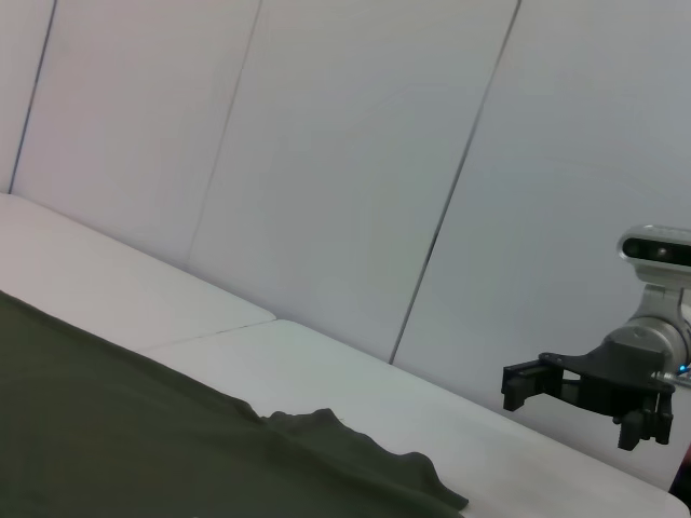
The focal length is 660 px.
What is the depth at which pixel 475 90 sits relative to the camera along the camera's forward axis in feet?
2.881

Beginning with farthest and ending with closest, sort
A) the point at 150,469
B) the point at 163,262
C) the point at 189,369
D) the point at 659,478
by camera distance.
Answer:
the point at 163,262 → the point at 659,478 → the point at 189,369 → the point at 150,469

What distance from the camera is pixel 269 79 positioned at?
1.004 metres

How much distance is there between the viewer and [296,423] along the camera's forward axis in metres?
0.639

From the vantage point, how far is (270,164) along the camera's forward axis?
1.013 meters

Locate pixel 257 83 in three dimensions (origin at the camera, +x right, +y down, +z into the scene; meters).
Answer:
(-0.124, -0.276, 1.013)

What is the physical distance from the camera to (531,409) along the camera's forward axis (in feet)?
2.866

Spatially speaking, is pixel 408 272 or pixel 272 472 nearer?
pixel 272 472

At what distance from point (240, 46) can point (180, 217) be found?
0.947ft

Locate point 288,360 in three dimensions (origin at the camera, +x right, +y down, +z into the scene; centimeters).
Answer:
(-6.1, 12.2, 82.1)

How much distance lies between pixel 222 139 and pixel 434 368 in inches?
19.06

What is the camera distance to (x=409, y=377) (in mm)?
916

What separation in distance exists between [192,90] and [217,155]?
0.116 m

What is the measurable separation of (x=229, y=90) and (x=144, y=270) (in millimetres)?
311

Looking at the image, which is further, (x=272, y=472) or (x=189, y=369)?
(x=189, y=369)

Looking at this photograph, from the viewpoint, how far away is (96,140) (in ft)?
3.771

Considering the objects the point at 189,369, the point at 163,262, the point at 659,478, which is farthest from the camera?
the point at 163,262

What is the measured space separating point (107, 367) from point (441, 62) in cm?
58.0

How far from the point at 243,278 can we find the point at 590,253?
1.693 feet

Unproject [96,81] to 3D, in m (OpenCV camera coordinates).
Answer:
(-0.414, -0.313, 1.141)

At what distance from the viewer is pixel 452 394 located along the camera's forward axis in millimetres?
903

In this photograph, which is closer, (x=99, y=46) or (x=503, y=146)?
(x=503, y=146)

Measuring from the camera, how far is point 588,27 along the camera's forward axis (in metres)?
0.819
